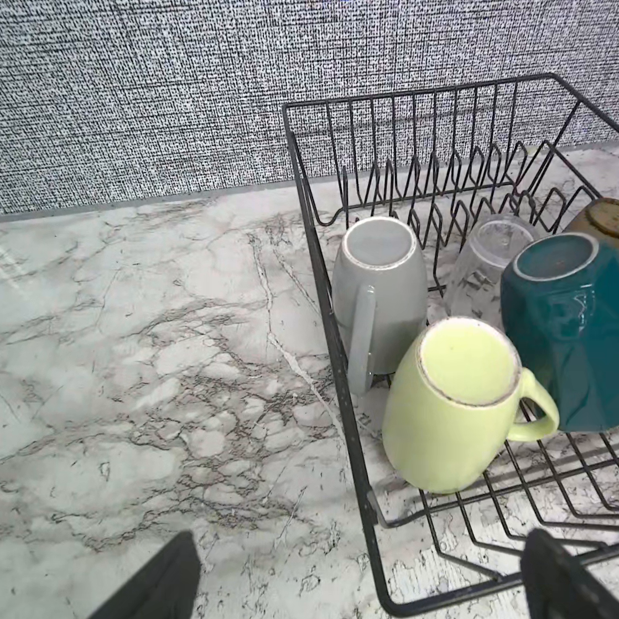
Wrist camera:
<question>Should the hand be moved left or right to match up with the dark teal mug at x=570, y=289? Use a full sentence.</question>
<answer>With the gripper as reference, the dark teal mug at x=570, y=289 sits to the right.</answer>
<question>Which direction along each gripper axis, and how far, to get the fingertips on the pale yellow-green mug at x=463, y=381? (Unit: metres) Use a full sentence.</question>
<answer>The gripper should go 0.061 m right, 0.023 m down and 0.108 m forward.</answer>
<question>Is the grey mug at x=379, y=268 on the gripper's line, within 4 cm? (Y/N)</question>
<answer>Y</answer>
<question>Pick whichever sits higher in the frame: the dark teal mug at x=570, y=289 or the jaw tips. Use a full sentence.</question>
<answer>The dark teal mug at x=570, y=289 is higher in the frame.</answer>
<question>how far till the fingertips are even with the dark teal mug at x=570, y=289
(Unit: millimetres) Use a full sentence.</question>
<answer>Counting only the direction the gripper points, the dark teal mug at x=570, y=289 is ahead of the jaw tips by 130 mm.</answer>
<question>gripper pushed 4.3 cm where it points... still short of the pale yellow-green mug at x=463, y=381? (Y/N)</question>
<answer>Y</answer>
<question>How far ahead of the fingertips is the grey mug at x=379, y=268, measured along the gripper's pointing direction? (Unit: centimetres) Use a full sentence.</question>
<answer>The forward offset of the grey mug at x=379, y=268 from the gripper's fingertips along the approach axis is 18.0 cm.</answer>
